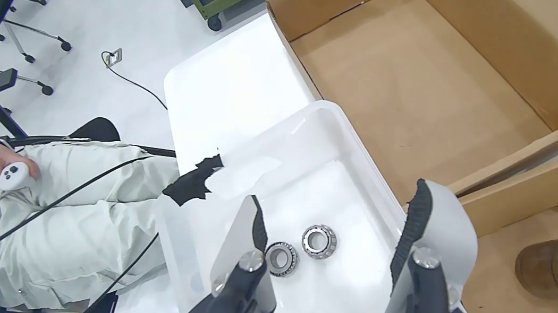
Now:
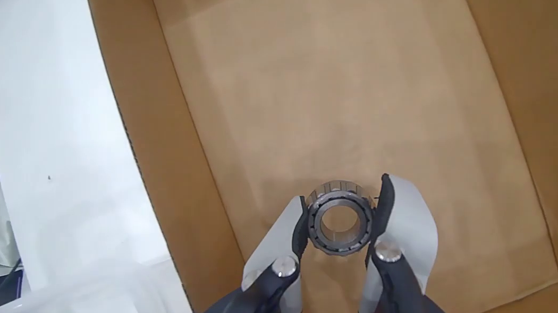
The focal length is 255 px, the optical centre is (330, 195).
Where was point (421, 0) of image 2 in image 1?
[426, 26]
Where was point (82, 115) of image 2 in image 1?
[241, 112]
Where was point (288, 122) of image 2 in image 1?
[368, 88]
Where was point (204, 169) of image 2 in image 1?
hidden
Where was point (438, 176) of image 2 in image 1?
[458, 96]
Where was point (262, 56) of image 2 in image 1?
[350, 62]
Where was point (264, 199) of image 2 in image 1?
[360, 126]
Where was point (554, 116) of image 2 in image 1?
[507, 46]
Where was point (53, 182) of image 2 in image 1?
[218, 151]
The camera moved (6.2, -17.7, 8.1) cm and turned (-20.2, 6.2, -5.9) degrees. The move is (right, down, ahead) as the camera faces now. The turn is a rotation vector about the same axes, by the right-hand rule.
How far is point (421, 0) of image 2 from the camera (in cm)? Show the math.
Match in image 1: (426, 26)
Lens distortion: too large to triangulate
Depth by eye ~ 15.5 cm
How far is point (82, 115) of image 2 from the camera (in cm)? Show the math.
Match in image 1: (241, 112)
Lens distortion: too large to triangulate
Depth by eye ~ 19.4 cm
